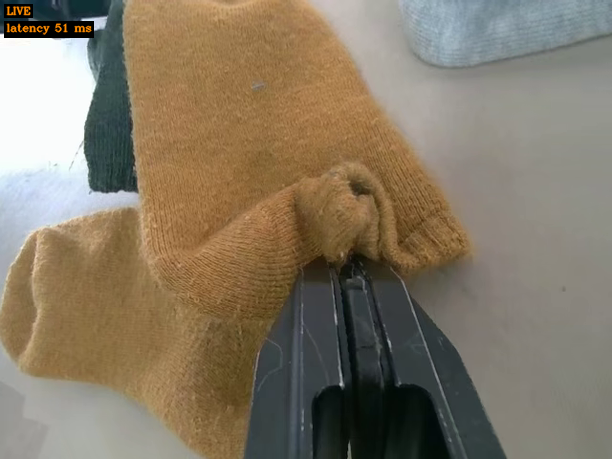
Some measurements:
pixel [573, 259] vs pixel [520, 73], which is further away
Pixel [520, 73].

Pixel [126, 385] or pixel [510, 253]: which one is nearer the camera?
Pixel [510, 253].

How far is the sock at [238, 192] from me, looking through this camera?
11 centimeters.

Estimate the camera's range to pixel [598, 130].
10 centimeters.

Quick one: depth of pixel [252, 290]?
9 centimeters.

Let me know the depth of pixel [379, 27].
14 centimeters.

